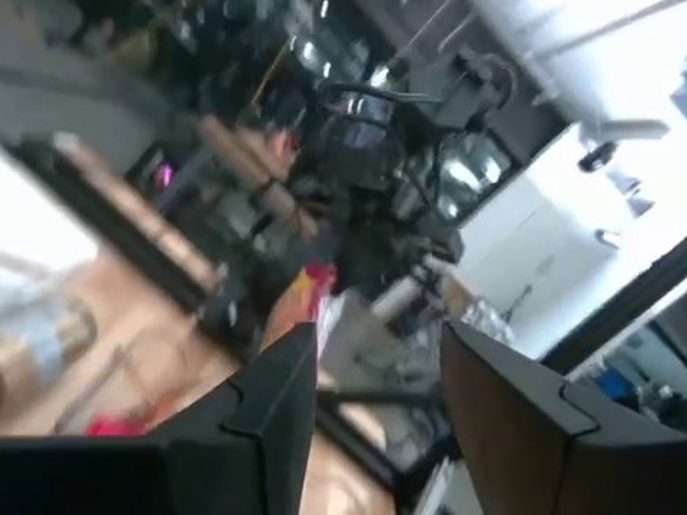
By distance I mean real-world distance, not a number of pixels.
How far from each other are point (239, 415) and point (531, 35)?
15.918 ft

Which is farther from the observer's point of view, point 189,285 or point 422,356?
point 422,356

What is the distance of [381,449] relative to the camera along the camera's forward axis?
76.0cm

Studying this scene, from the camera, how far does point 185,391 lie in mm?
519

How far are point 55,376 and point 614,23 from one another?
426.4cm

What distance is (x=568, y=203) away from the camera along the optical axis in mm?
4366

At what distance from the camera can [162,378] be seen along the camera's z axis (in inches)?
19.84

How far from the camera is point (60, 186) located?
23.96 inches

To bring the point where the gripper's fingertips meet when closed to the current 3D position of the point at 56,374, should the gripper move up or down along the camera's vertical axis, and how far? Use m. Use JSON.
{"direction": "down", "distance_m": 0.068}

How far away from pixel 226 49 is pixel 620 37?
3.300 m

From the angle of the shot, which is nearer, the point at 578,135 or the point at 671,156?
the point at 671,156

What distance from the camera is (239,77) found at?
437.2cm

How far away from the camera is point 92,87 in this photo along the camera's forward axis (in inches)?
146.63

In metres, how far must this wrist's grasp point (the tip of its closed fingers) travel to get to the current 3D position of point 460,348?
0.022

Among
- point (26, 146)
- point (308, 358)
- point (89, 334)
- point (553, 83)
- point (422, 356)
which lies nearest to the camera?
point (308, 358)

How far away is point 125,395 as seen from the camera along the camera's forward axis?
17.50 inches

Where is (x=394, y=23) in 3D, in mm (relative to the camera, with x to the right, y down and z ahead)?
(473, -2178, 4313)

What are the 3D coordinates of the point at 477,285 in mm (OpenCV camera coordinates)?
(1342, 281, 4643)

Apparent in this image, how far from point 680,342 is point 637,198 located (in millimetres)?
1950

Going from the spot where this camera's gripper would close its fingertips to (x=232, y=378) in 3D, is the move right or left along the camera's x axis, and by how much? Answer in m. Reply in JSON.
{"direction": "left", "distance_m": 0.028}

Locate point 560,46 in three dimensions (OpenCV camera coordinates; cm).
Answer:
(188.0, -182.9, 399.9)

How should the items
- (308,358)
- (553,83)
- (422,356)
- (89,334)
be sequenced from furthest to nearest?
(553,83) → (422,356) → (89,334) → (308,358)

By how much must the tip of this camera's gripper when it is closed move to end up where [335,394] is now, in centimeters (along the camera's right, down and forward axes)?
(-2.2, 18.0, 56.7)

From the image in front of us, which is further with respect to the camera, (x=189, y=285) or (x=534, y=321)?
(x=534, y=321)

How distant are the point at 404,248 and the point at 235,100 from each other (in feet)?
14.422

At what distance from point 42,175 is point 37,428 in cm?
38.1

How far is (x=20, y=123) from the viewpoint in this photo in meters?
2.470
